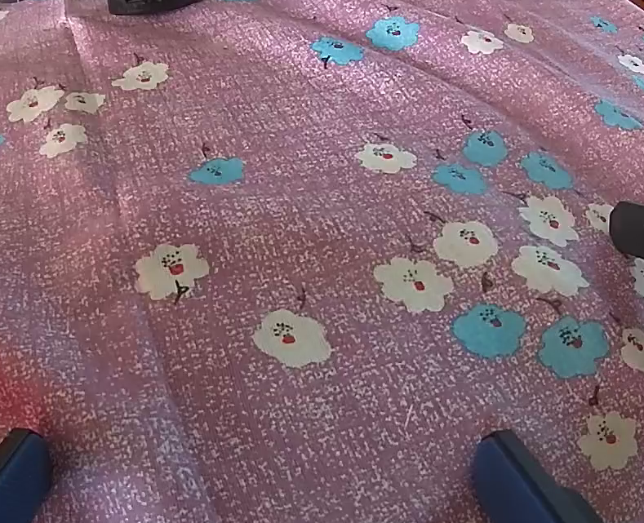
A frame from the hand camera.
A string stretched from pixel (406, 137) to pixel (497, 290) would measure 73 millimetres.
Seen from the camera, pixel (406, 137) lies further off than pixel (497, 290) by about 43 millimetres.
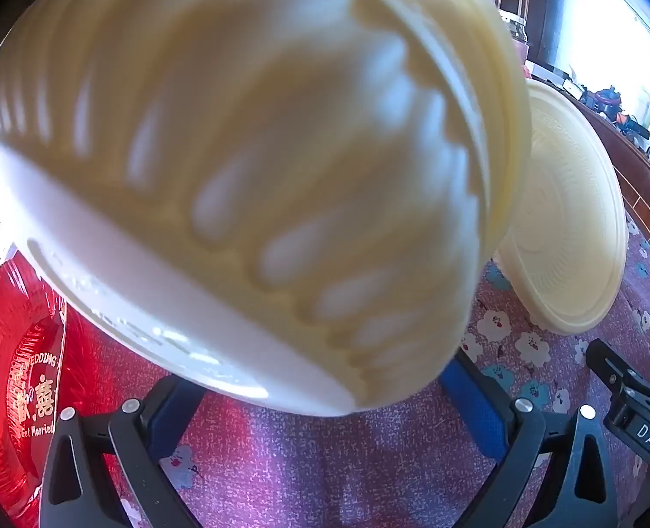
A string stretched from pixel (206, 410) to pixel (481, 416) would measure 111 millimetres.
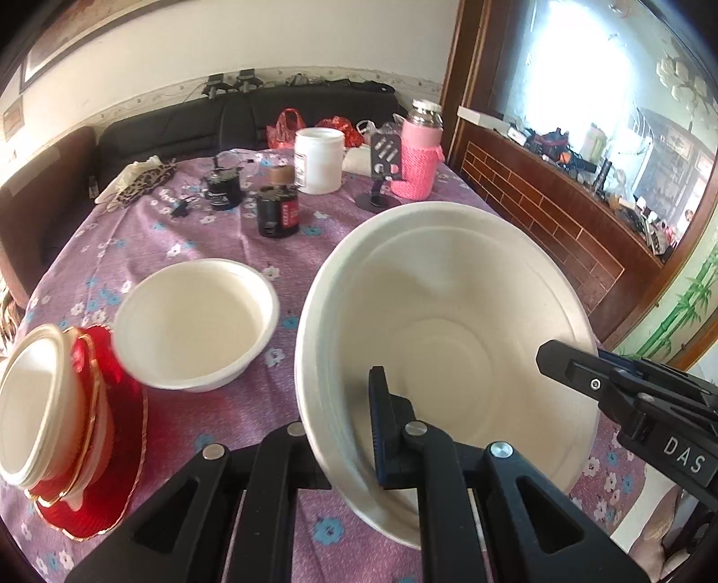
A string stretched from pixel (131, 245) to pixel (291, 195) would measure 277 millimetres.
